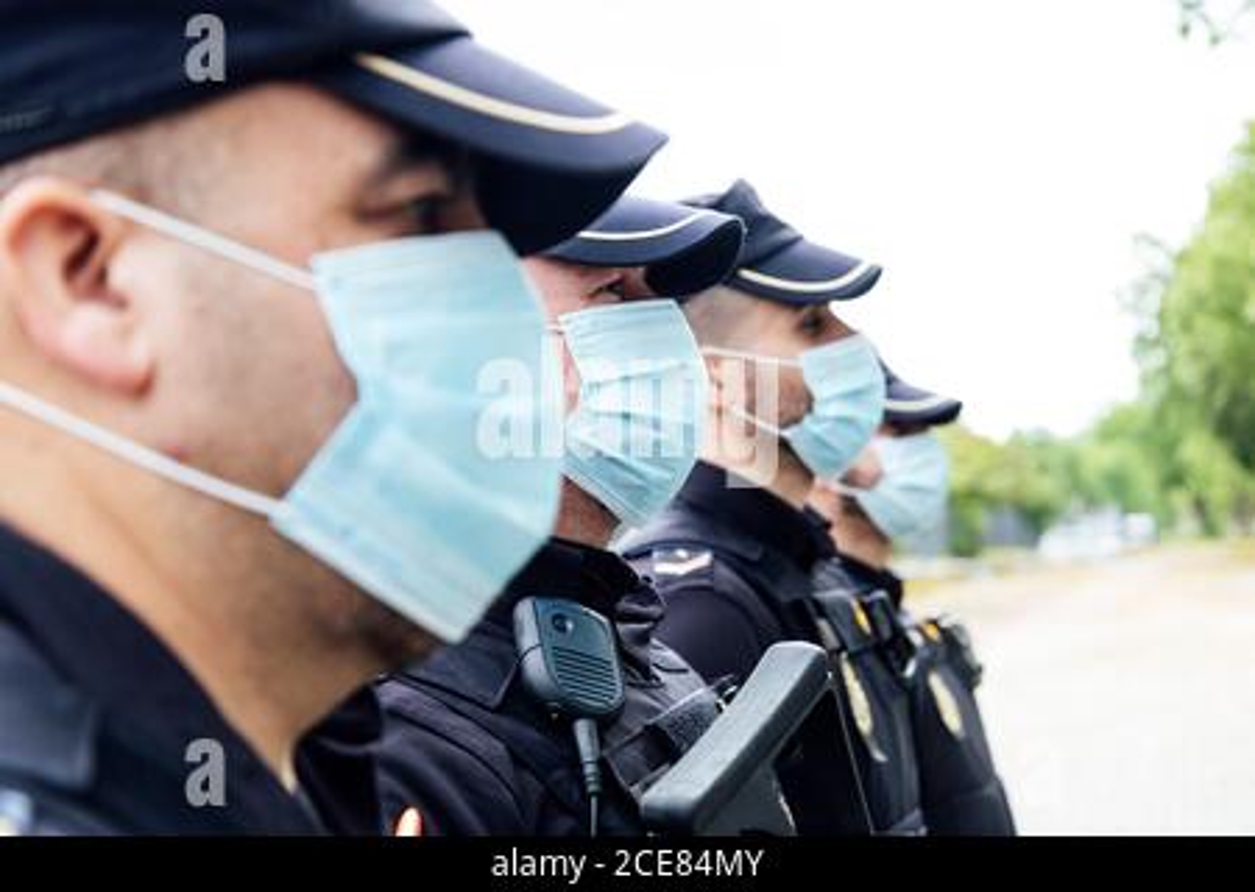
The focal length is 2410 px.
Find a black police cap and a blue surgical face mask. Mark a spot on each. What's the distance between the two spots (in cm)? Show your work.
Black police cap: at (659, 243), depth ≈ 136.6 cm
Blue surgical face mask: at (634, 405), depth ≈ 135.4 cm
Gap in the image plane ≈ 9.3 cm
Depth gap = 136.6 − 135.4 = 1.2 cm
Straight-line distance = √(gap in the image plane² + depth gap²) = √(9.3² + 1.2²) = 9.4 cm
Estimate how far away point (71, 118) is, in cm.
89.2
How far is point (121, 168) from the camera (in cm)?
90.1
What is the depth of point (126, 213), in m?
0.90
